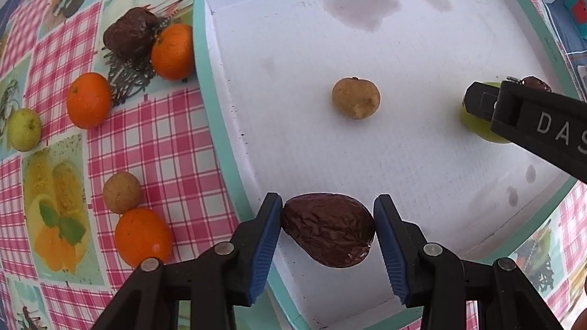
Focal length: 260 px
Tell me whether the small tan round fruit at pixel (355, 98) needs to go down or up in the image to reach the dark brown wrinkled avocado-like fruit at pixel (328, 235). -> Down.
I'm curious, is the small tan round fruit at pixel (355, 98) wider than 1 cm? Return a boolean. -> True
